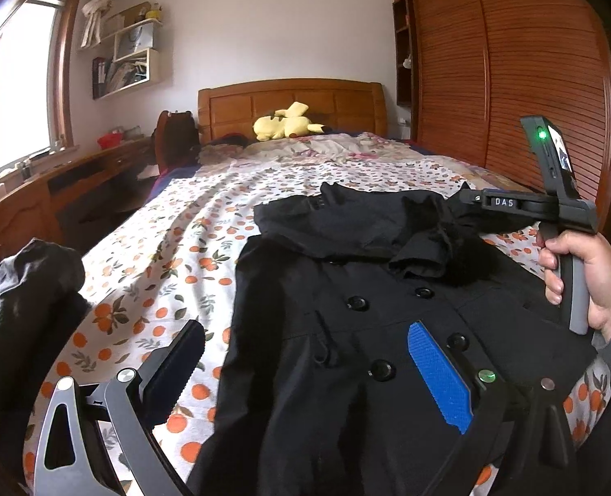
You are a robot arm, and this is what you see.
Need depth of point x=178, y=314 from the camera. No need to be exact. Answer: 30 cm
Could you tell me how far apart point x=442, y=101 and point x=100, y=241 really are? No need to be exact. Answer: 185 cm
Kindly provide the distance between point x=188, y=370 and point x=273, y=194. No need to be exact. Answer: 68 cm
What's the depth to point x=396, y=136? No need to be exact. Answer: 201 cm
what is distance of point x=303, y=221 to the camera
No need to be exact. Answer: 49 cm
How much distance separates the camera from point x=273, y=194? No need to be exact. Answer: 73 cm
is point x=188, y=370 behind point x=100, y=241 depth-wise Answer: no
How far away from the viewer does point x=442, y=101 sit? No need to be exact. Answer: 123 cm
